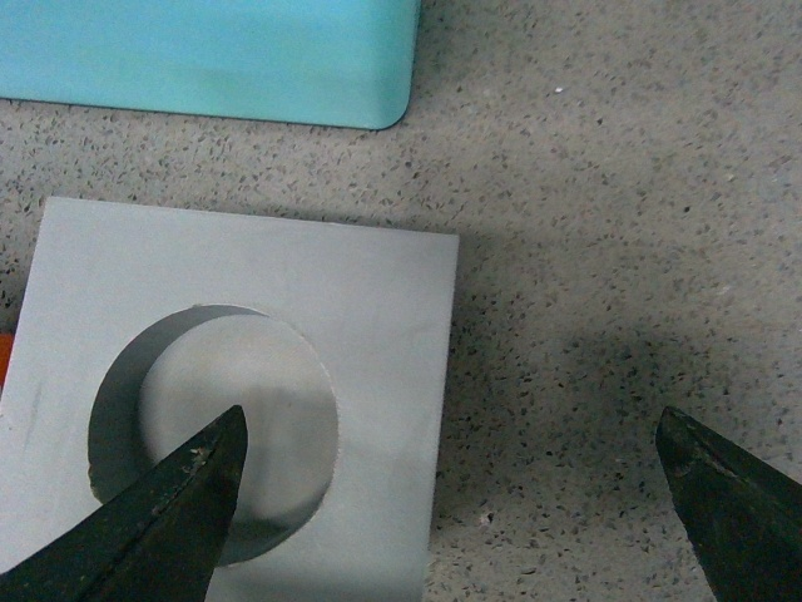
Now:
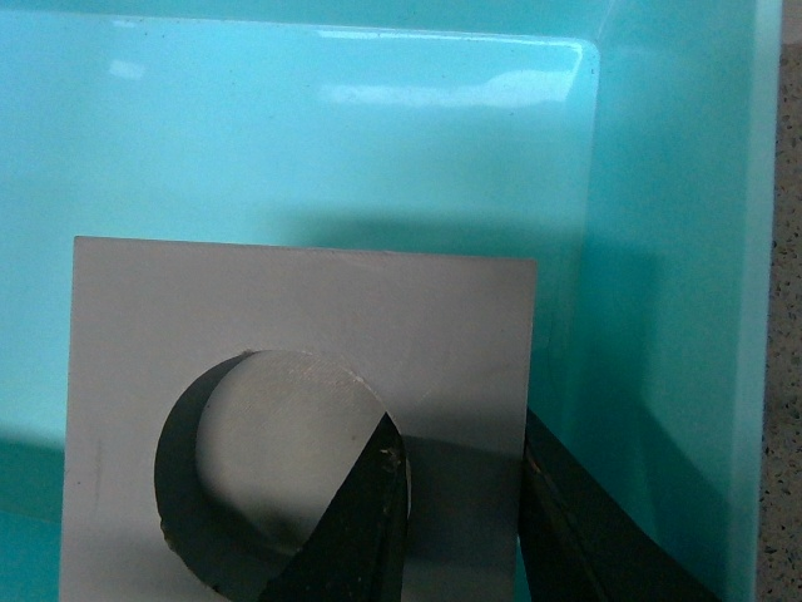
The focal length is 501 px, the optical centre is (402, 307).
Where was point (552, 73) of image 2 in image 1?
out of view
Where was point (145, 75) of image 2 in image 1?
out of view
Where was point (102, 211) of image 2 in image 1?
out of view
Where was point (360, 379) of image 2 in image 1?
moved
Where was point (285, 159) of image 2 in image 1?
out of view
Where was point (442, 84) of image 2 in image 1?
out of view
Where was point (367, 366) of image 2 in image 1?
moved
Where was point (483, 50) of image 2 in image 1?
out of view
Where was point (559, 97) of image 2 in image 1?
out of view
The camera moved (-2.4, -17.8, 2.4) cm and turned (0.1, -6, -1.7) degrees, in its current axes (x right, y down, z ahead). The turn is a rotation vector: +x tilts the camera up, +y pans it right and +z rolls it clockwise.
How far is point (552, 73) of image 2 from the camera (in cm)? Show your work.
In image 1: out of view, so can't triangulate
Depth: about 19.3 cm
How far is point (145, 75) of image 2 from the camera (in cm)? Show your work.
In image 1: out of view, so can't triangulate
Depth: about 22.0 cm
